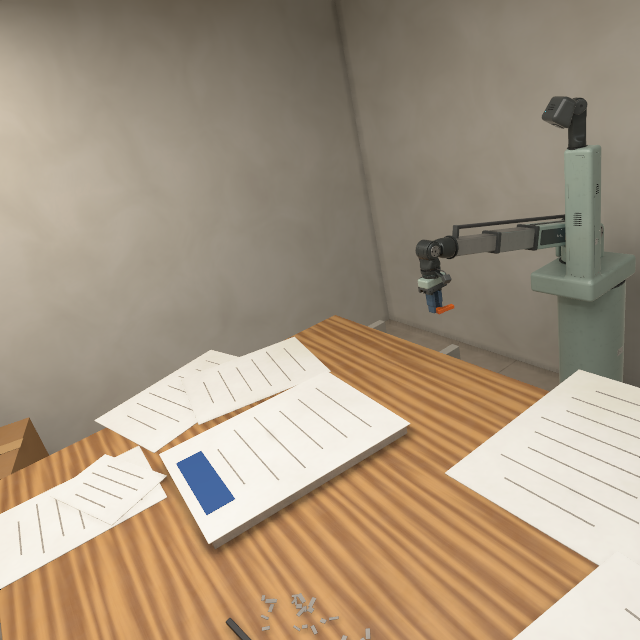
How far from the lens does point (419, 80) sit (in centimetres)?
299.2

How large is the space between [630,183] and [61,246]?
2.767 m

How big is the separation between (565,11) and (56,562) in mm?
2797

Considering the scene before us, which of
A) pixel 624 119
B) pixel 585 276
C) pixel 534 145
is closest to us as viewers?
pixel 585 276

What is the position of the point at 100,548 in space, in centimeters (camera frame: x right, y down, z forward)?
(-61.4, 63.9, 144.2)

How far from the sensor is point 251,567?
127.3cm

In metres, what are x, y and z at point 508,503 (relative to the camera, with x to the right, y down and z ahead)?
(0.468, 0.456, 1.280)

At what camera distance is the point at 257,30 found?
3.036 meters

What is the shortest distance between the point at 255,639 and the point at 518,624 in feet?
1.774

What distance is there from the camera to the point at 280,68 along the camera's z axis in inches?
124.79

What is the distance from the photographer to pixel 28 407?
2776 millimetres

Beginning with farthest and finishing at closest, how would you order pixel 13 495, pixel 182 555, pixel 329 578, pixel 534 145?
1. pixel 534 145
2. pixel 13 495
3. pixel 182 555
4. pixel 329 578

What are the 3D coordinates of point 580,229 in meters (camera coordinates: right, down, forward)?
(1.005, -0.349, 1.988)

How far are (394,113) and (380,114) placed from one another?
0.433ft

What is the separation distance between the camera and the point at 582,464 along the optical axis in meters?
1.345

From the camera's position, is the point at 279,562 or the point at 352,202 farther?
the point at 352,202

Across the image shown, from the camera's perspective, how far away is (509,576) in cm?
110.7

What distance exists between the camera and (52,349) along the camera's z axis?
2780 mm

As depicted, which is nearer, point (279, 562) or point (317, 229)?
point (279, 562)

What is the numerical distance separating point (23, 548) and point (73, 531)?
0.470 ft

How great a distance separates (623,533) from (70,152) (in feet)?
9.120

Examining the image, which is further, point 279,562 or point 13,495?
point 13,495

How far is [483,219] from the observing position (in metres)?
3.016
